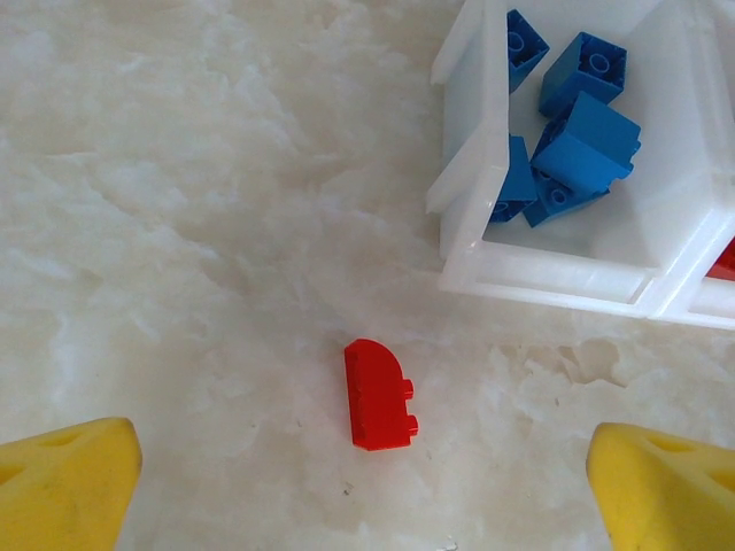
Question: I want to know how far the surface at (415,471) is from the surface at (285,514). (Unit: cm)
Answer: Approx. 6.4 centimeters.

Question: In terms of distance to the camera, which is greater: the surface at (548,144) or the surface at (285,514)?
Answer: The surface at (548,144).

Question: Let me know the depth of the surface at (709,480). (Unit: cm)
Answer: Approx. 6.7 centimeters.

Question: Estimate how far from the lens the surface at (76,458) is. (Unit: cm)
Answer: Approx. 7.5 centimeters.

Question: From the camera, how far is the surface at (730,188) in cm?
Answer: Approx. 20.8 centimeters.

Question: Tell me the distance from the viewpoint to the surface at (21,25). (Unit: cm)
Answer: Approx. 24.0 centimeters.

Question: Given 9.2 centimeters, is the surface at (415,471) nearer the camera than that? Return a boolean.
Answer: False

